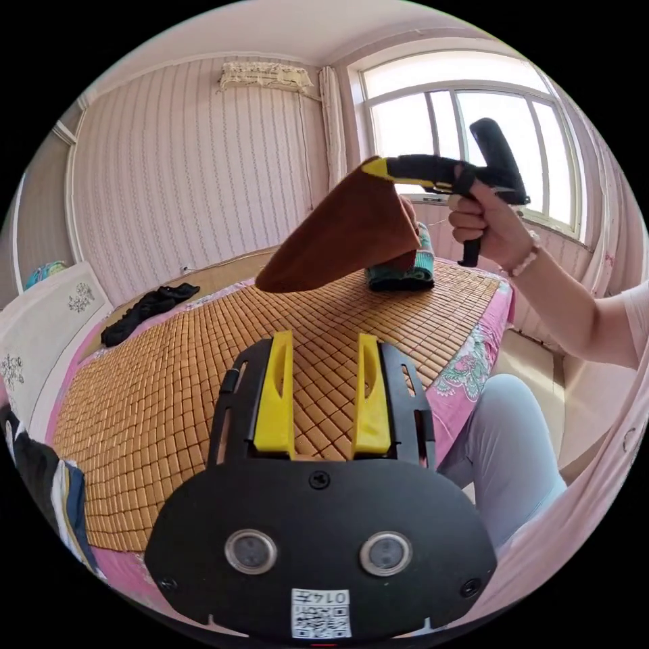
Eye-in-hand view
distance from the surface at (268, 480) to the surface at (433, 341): 53 centimetres
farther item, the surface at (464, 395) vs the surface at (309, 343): the surface at (309, 343)
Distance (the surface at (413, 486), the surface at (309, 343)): 48 centimetres
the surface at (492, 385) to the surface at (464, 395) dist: 10 centimetres
